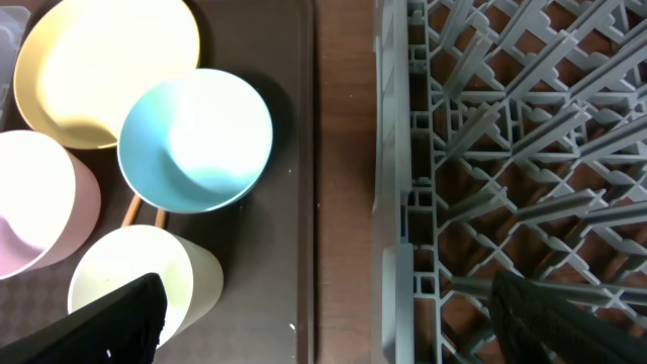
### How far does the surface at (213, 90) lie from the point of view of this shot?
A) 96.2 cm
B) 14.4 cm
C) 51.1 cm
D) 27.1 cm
D)

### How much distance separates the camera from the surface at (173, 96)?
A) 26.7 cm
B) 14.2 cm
A)

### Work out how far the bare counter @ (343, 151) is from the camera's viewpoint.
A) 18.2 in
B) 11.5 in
B)

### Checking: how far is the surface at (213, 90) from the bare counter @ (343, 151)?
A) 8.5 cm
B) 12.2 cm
B)

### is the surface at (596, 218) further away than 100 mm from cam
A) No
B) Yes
B)

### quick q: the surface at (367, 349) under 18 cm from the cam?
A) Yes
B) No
B)

